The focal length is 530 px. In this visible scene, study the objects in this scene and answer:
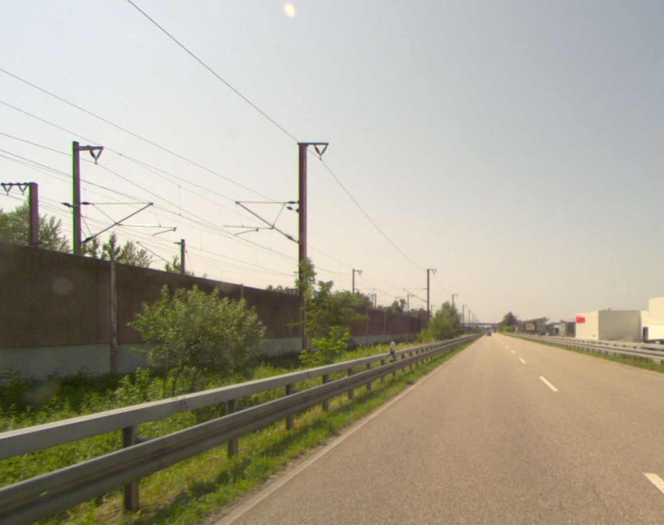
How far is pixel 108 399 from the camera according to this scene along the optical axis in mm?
13304

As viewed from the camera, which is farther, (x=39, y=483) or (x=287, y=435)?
(x=287, y=435)

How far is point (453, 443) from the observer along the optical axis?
7.58 m

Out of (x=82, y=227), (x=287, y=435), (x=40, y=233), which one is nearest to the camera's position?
(x=287, y=435)

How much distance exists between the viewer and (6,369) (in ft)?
44.0

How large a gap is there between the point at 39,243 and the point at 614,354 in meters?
44.6

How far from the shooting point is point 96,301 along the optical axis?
1610 centimetres

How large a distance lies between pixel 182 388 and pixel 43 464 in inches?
375

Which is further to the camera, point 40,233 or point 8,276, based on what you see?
point 40,233

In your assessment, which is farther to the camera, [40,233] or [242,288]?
[40,233]

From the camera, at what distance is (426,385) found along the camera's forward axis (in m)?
16.0

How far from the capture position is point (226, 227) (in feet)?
107

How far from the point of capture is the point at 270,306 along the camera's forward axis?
86.5ft

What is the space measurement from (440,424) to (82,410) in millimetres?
6770

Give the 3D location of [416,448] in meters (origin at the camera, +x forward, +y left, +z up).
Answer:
(7.40, -1.23, -2.64)

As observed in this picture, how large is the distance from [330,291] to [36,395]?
1245cm

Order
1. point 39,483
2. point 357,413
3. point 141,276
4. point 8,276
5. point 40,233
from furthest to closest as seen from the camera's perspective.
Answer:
point 40,233
point 141,276
point 8,276
point 357,413
point 39,483

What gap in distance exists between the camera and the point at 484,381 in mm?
16586

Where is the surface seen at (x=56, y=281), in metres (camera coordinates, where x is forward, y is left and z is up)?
(14.95, 5.97, -0.59)

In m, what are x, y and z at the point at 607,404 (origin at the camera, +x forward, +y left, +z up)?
(9.97, -5.78, -2.92)

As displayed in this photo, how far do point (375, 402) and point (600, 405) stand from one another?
199 inches

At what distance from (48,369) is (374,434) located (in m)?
8.88

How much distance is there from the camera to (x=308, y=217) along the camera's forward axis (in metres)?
31.5
